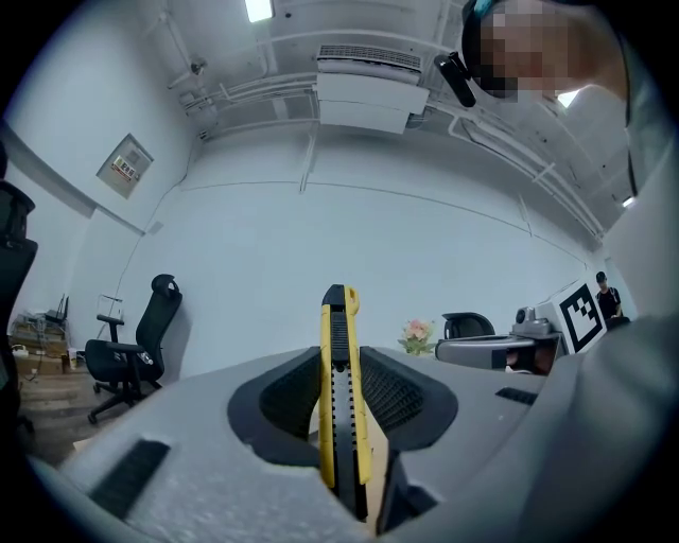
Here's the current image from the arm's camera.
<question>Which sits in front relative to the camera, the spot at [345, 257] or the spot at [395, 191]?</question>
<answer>the spot at [345, 257]</answer>
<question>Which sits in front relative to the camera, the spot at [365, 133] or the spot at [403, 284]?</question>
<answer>the spot at [403, 284]</answer>
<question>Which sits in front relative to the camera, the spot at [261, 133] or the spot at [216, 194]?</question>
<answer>the spot at [216, 194]</answer>
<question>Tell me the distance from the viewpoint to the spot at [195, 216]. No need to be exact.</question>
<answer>around 1.3 m</answer>
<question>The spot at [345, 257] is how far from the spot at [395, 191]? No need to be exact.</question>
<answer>around 0.8 m</answer>
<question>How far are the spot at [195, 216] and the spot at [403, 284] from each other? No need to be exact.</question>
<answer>around 2.0 m</answer>
